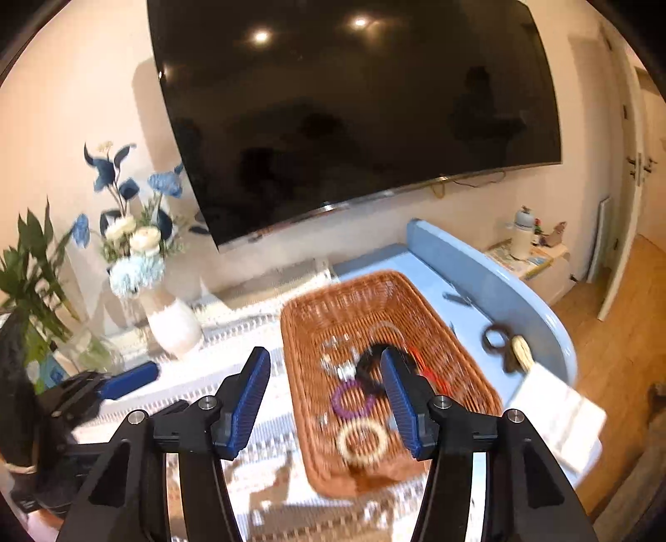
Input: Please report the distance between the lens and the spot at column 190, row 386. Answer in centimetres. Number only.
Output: 37.4
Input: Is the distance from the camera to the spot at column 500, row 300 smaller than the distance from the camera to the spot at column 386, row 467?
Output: nope
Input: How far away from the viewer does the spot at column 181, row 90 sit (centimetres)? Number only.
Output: 24.2
